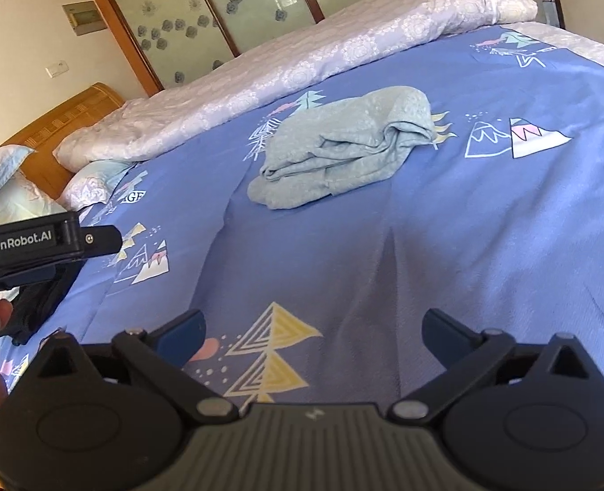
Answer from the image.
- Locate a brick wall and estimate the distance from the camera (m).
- No brick wall in this image
- Locate any sheet with one point.
- x=475, y=223
